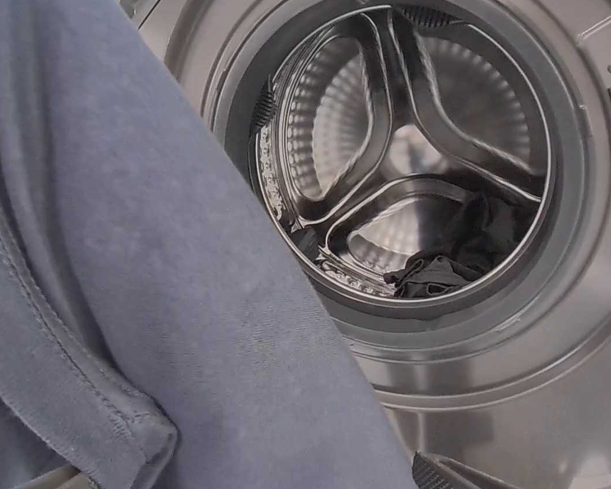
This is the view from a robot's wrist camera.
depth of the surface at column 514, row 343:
22.2 centimetres.
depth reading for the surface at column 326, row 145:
54.0 centimetres.
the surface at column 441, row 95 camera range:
43.7 centimetres.
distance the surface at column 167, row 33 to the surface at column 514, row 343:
43.1 centimetres.
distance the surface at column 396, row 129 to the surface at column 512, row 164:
18.5 centimetres.
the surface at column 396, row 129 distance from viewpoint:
46.9 centimetres.
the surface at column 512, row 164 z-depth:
42.3 centimetres.
